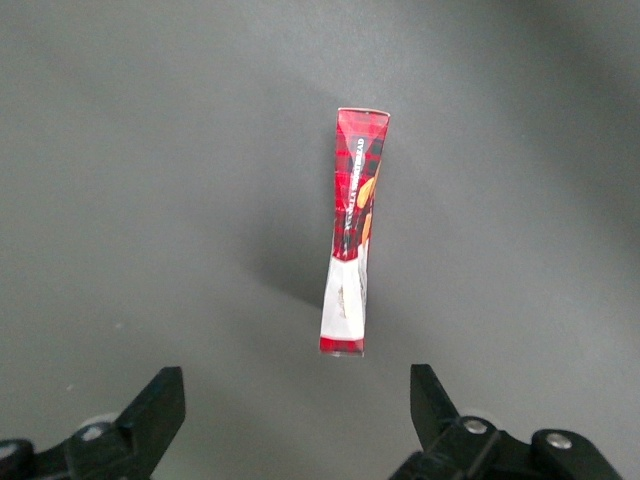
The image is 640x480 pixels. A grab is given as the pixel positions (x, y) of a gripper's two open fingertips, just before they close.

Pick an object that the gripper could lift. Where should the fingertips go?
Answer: [[321, 235], [370, 239]]

